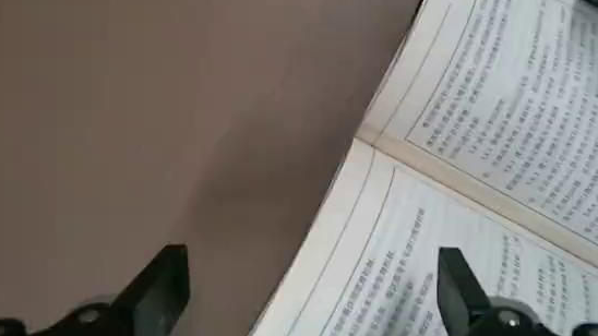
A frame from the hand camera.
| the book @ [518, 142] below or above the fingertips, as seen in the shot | above |
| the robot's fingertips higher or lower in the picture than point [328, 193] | lower |
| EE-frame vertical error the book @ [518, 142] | 0.030 m up |
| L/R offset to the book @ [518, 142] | 0.098 m right |
